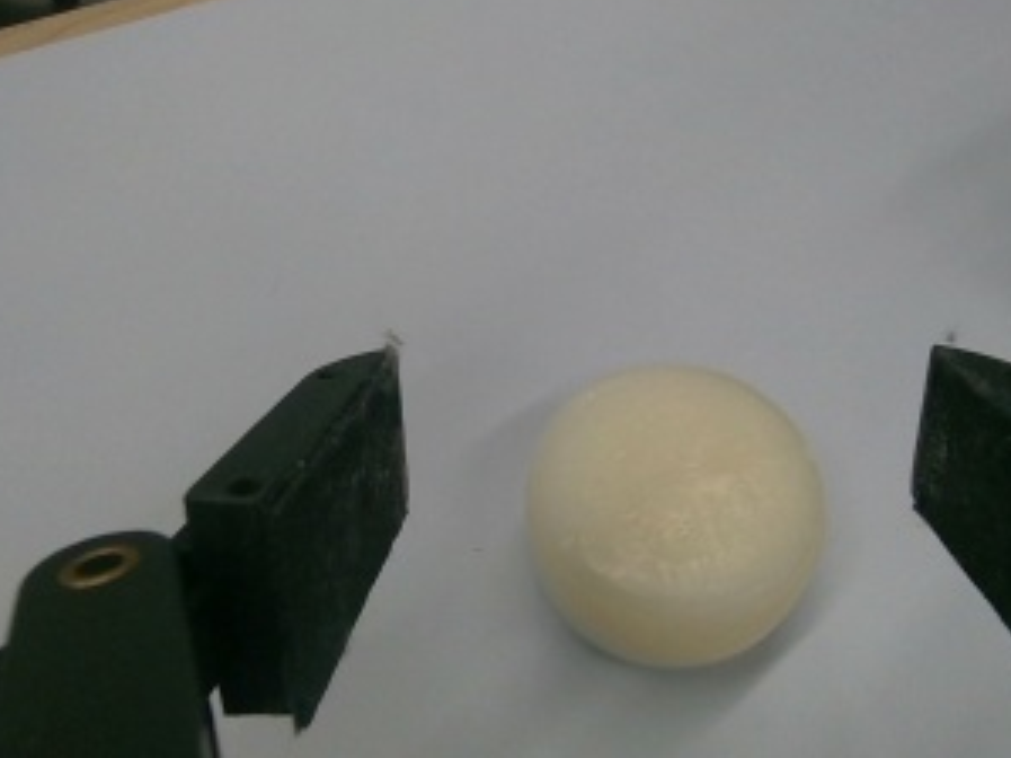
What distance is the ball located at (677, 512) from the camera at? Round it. Its depth is about 6 in.
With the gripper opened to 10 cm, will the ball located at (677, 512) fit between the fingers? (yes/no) Yes
